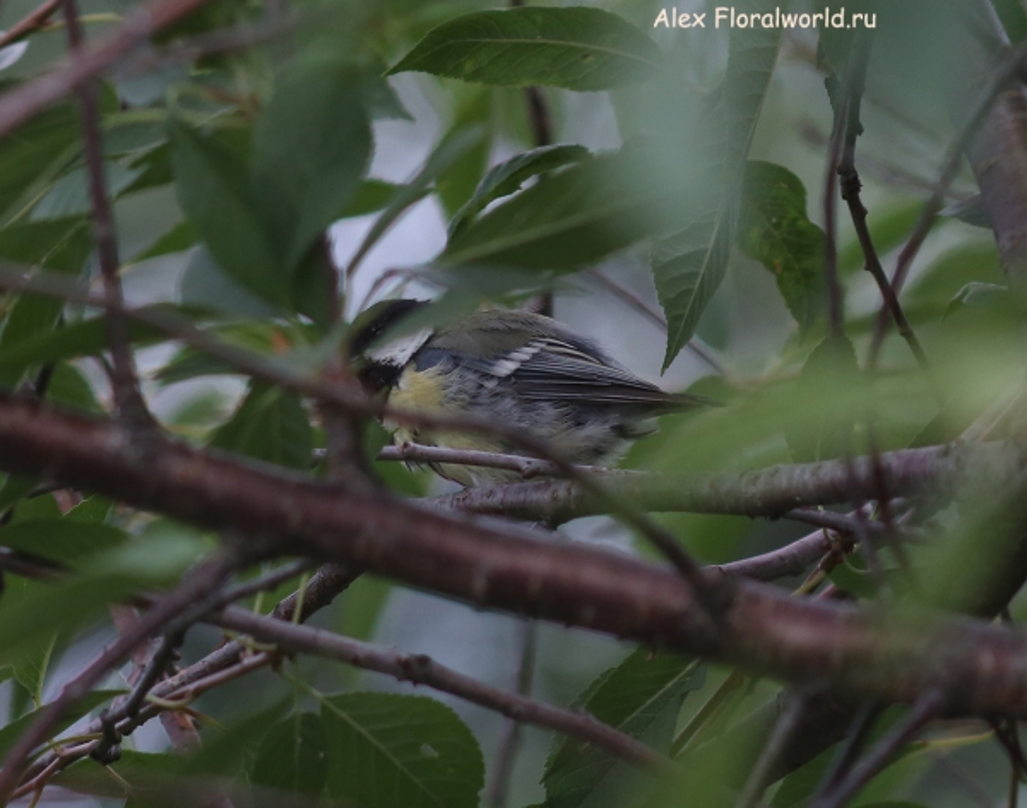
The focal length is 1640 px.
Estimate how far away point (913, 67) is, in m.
0.437
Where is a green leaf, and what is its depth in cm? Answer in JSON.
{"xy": [719, 182], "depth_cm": 56.1}
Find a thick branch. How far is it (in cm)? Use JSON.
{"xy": [745, 485], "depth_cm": 51.2}
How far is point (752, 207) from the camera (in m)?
0.640
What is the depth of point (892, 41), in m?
0.442
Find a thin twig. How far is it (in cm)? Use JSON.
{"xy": [439, 680], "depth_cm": 48.7}
